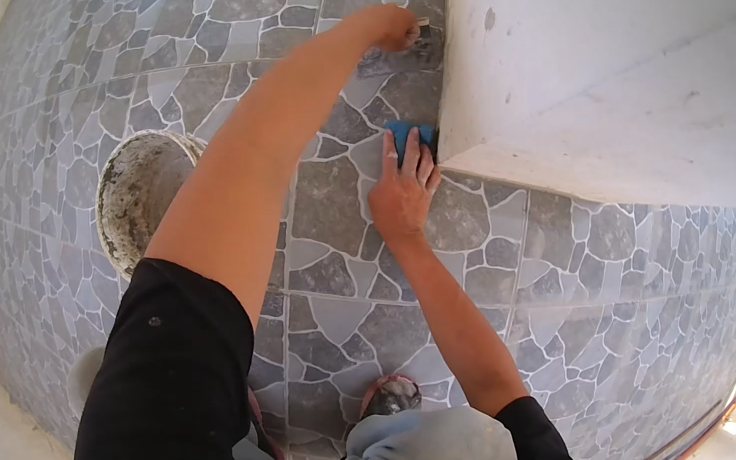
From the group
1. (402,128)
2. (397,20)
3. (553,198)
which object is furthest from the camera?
(553,198)

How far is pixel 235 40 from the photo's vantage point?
458 millimetres

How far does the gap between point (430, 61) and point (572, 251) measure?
44.4 centimetres

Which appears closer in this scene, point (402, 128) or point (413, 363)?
point (402, 128)

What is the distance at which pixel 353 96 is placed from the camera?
0.475 meters

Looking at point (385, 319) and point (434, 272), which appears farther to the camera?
point (385, 319)

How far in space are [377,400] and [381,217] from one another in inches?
12.63

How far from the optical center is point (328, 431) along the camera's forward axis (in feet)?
1.733

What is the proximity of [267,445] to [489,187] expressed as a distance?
0.631 m

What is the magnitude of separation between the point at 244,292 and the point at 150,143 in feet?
1.089

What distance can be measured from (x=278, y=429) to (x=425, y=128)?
0.648 meters

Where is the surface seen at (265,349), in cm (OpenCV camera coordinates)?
(-18.7, 22.2, 51.4)

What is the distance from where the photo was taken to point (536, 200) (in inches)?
19.40

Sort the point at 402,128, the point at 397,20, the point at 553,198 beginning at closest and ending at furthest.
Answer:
the point at 397,20
the point at 402,128
the point at 553,198

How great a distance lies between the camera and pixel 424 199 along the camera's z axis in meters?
0.457

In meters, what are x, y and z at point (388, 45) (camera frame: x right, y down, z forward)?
(0.028, -0.238, 0.346)

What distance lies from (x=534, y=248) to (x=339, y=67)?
0.449 metres

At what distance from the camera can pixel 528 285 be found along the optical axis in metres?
0.503

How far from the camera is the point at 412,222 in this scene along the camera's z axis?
452 mm

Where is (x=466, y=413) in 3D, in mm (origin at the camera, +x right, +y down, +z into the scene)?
(89, 167, 232)

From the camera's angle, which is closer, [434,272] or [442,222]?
[434,272]

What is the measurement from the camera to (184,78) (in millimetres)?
469

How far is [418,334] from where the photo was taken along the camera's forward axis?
0.509 meters
